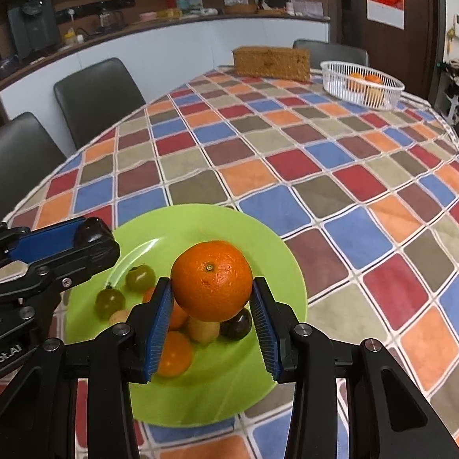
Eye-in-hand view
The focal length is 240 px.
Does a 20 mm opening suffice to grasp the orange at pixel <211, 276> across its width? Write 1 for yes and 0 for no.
0

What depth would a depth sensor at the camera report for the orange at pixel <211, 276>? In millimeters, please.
approx. 103 mm

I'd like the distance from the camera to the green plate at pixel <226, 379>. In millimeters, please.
approx. 151 mm

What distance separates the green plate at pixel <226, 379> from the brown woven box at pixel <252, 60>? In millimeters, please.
approx. 823 mm

